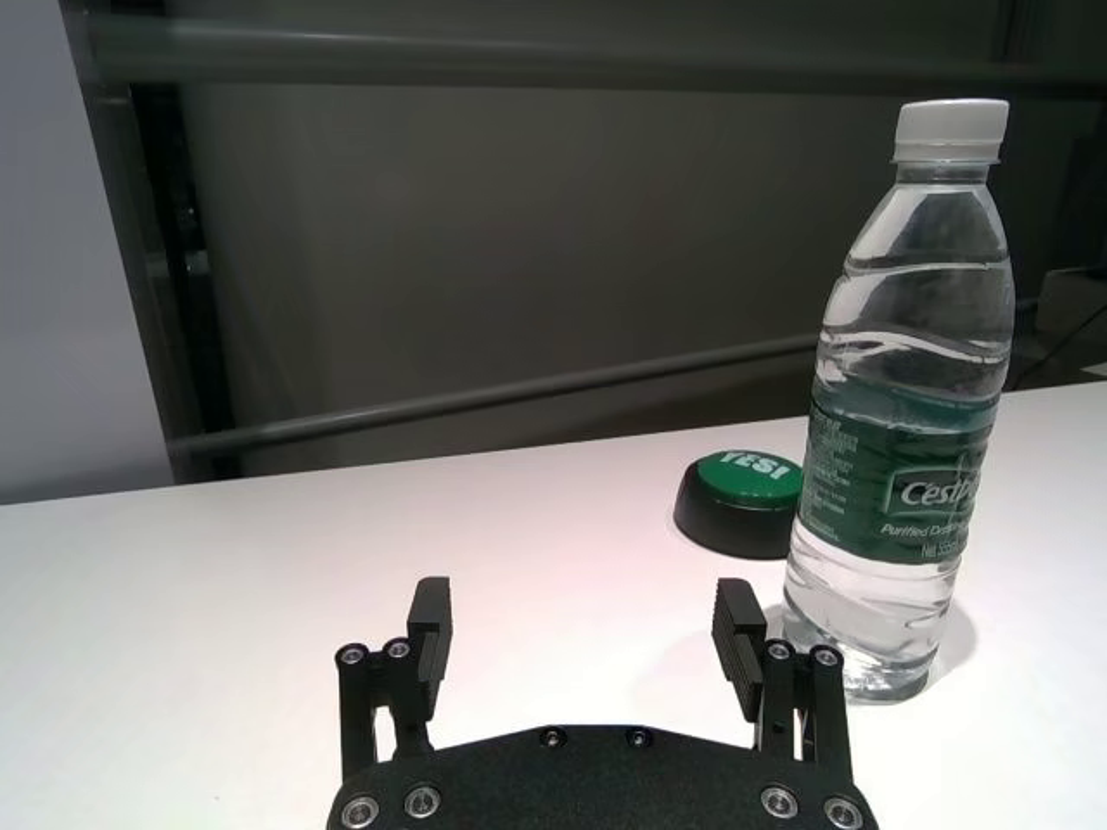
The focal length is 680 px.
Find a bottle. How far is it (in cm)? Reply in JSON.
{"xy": [921, 310], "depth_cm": 22.4}
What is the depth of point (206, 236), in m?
0.843
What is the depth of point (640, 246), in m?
1.058
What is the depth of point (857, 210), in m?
1.173
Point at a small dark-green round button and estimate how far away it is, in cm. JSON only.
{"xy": [739, 493], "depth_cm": 38.3}
